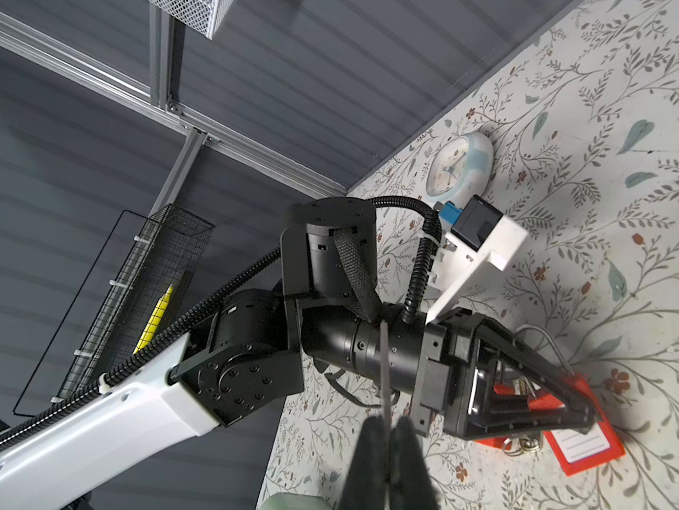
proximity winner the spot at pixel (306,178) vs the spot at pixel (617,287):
The spot at pixel (617,287)
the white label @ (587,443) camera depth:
8.5 inches
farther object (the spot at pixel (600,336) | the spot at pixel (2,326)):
The spot at pixel (2,326)
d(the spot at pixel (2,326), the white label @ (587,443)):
35.0 inches
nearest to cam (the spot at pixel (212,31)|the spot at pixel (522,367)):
The spot at pixel (522,367)
